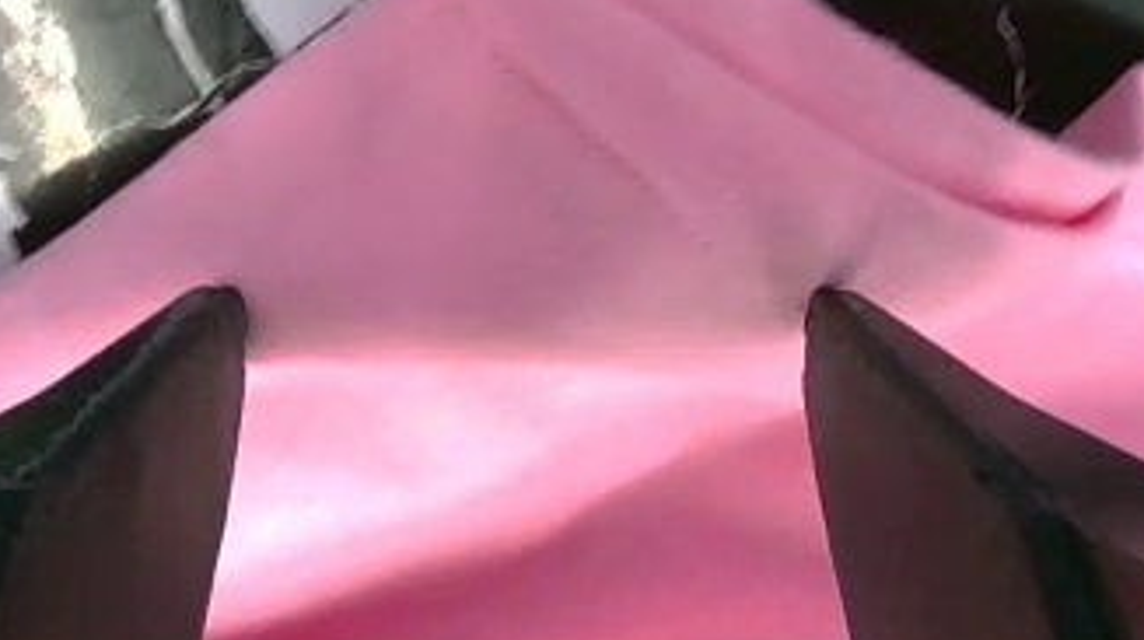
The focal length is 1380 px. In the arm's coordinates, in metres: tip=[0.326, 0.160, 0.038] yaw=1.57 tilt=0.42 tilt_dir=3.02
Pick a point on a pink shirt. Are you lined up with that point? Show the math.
Pink shirt: at (558, 169)
Going straight down, the gripper lands at: (515, 276)
Offset right in the picture ≈ 0.005 m
Offset up in the picture ≈ 0.011 m
Picture right, in the arm's axes = (cos(yaw), sin(yaw)) = (cos(1.57), sin(1.57)) = (0.001, 1.000)
Picture up, in the arm's axes = (-sin(yaw), cos(yaw)) = (-1.000, 0.001)
Move = offset right * picture right + offset up * picture up = 0.005 * (0.001, 1.000) + 0.011 * (-1.000, 0.001) = (-0.011, 0.005) m
New position = tip + move = (0.326, 0.160) + (-0.011, 0.005) = (0.315, 0.165) m
Length of the move = sqrt((-0.011)^2 + 0.005^2) = 0.012 m
Lined up (within 0.02 m)? 0.012 < 0.02, so yes
